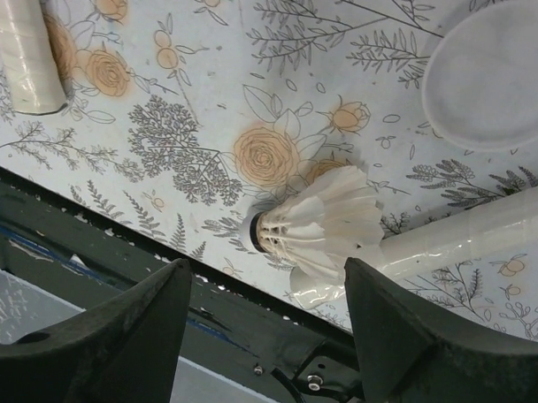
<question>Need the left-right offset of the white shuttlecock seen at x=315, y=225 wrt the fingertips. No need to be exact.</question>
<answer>right 27 millimeters</answer>
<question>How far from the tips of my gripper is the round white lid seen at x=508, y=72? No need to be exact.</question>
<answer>~138 millimeters</answer>
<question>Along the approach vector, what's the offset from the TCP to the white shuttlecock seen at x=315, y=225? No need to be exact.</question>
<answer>~52 millimeters</answer>
